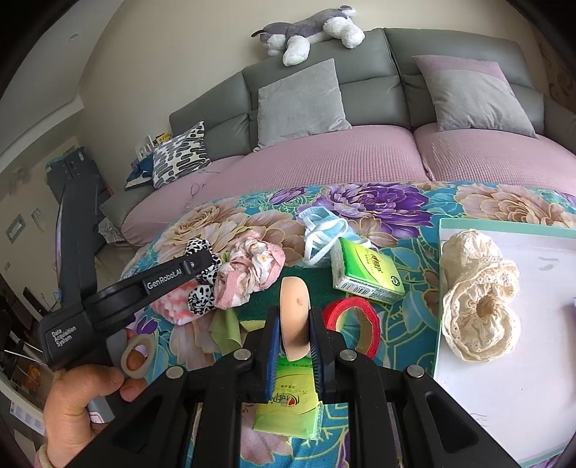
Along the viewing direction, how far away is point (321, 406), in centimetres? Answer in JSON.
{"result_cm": 13.9}
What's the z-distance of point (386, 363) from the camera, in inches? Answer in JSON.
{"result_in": 5.8}
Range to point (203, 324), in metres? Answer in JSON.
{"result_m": 0.245}
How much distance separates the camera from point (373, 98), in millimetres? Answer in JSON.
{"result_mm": 687}
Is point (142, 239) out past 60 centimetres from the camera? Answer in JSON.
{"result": true}
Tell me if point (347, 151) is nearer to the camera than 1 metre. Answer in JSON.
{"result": true}
